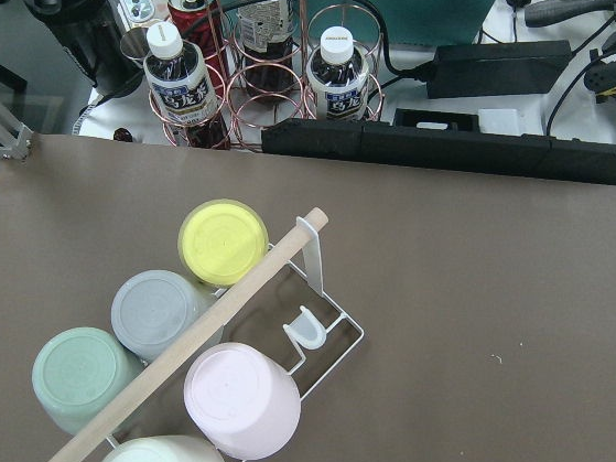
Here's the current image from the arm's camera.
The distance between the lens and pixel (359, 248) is fifty-two centimetres.
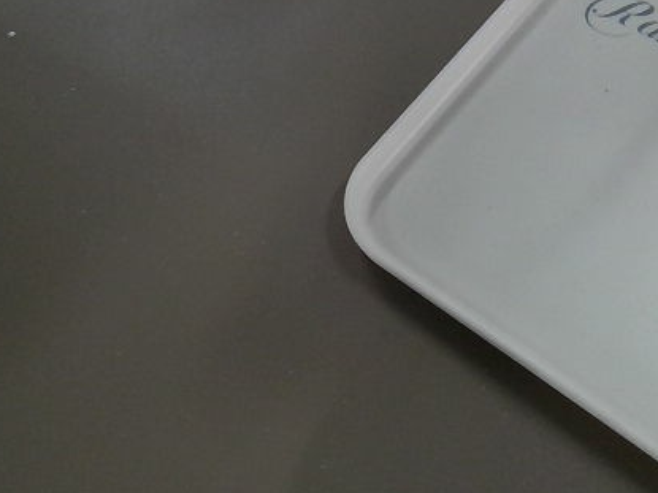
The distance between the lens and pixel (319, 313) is thirty centimetres.
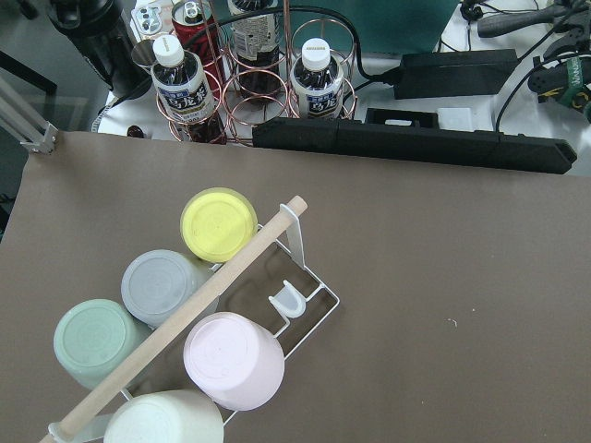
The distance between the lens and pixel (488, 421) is forty-four centimetres.
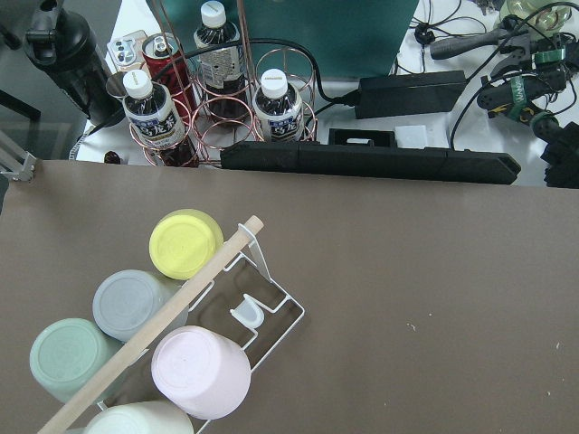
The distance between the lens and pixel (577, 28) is seventy-eight centimetres.
